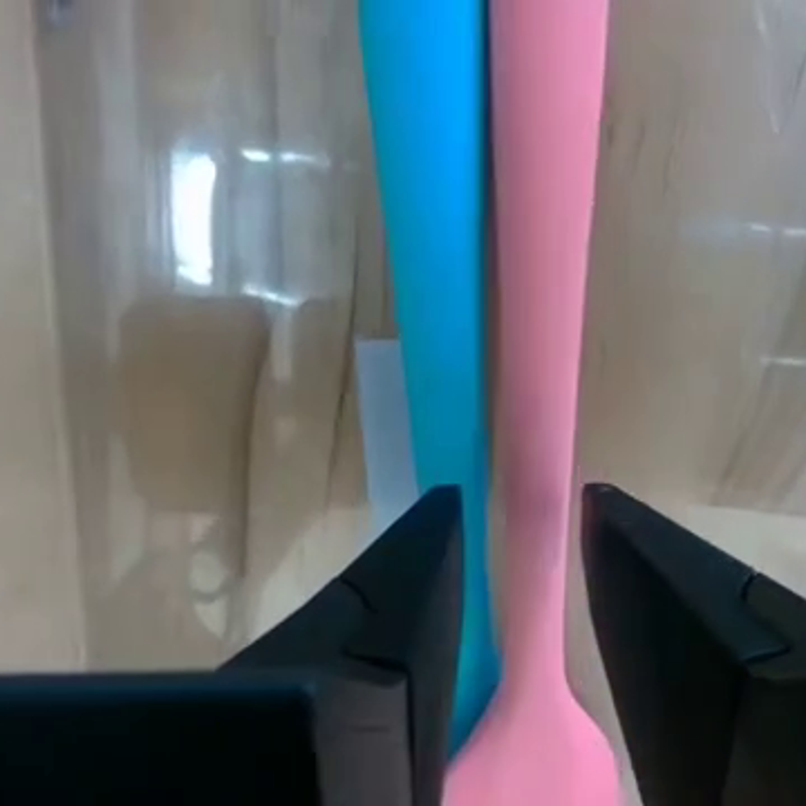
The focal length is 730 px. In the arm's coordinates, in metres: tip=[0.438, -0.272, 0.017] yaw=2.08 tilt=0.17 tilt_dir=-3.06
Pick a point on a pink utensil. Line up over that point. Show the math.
Pink utensil: pixel (538, 757)
Going straight down, the gripper lands at: (531, 511)
Offset right in the image ≈ 0.002 m
Offset up in the image ≈ -0.044 m
Image right, in the arm's axes = (cos(yaw), sin(yaw)) = (cos(2.08), sin(2.08)) = (-0.487, 0.873)
Image up, in the arm's axes = (-sin(yaw), cos(yaw)) = (-0.873, -0.487)
Move = offset right × image right + offset up × image up = 0.002 × (-0.487, 0.873) + (-0.044) × (-0.873, -0.487) = (0.037, 0.023) m
New position = tip + move = (0.438, -0.272) + (0.037, 0.023) = (0.475, -0.249) m
Length of the move = √(0.037² + 0.023²) = 0.044 m
Lined up already (within 0.02 m)? 0.044 ≥ 0.02, so no
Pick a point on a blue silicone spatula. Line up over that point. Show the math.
Blue silicone spatula: pixel (422, 34)
Going straight down, the gripper lands at: (531, 511)
Offset right in the image ≈ -0.016 m
Offset up in the image ≈ 0.070 m
Image right, in the arm's axes = (cos(yaw), sin(yaw)) = (cos(2.08), sin(2.08)) = (-0.487, 0.873)
Image up, in the arm's axes = (-sin(yaw), cos(yaw)) = (-0.873, -0.487)
Move = offset right × image right + offset up × image up = -0.016 × (-0.487, 0.873) + 0.070 × (-0.873, -0.487) = (-0.053, -0.048) m
New position = tip + move = (0.438, -0.272) + (-0.053, -0.048) = (0.385, -0.320) m
Length of the move = √((-0.053)² + (-0.048)²) = 0.072 m
Lined up already (within 0.02 m)? 0.072 ≥ 0.02, so no
